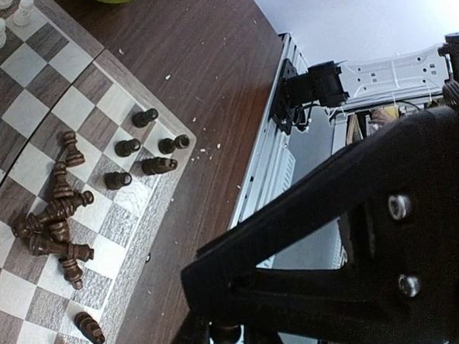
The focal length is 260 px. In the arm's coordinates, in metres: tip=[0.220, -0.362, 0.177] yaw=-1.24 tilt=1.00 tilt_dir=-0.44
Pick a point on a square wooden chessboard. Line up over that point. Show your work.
Square wooden chessboard: at (52, 82)
Going straight down, the gripper lands at: (227, 310)
Gap right in the picture ≈ -0.061 m
Gap up in the picture ≈ 0.143 m
Picture right, in the arm's axes = (cos(yaw), sin(yaw)) = (cos(-1.24), sin(-1.24)) = (0.325, -0.946)
Picture up, in the arm's axes = (-sin(yaw), cos(yaw)) = (0.946, 0.325)
Move = gap right × picture right + gap up × picture up = -0.061 × (0.325, -0.946) + 0.143 × (0.946, 0.325) = (0.115, 0.104) m
Target = tip + move = (0.220, -0.362) + (0.115, 0.104) = (0.335, -0.258) m
Length of the move = √(0.115² + 0.104²) = 0.155 m
Lined up to begin with (within 0.02 m)? 0.155 ≥ 0.02, so no
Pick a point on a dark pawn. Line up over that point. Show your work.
Dark pawn: at (142, 118)
Going straight down, the gripper lands at: (227, 310)
Gap right in the picture ≈ 0.026 m, after correcting for the viewing angle (in raw pixels, the point is left of the landing spot)
Gap up in the picture ≈ 0.133 m
Picture right, in the arm's axes = (cos(yaw), sin(yaw)) = (cos(-1.24), sin(-1.24)) = (0.325, -0.946)
Picture up, in the arm's axes = (-sin(yaw), cos(yaw)) = (0.946, 0.325)
Move = gap right × picture right + gap up × picture up = 0.026 × (0.325, -0.946) + 0.133 × (0.946, 0.325) = (0.134, 0.019) m
Target = tip + move = (0.220, -0.362) + (0.134, 0.019) = (0.354, -0.343) m
Length of the move = √(0.134² + 0.019²) = 0.135 m
Lined up to begin with (within 0.02 m)? 0.135 ≥ 0.02, so no
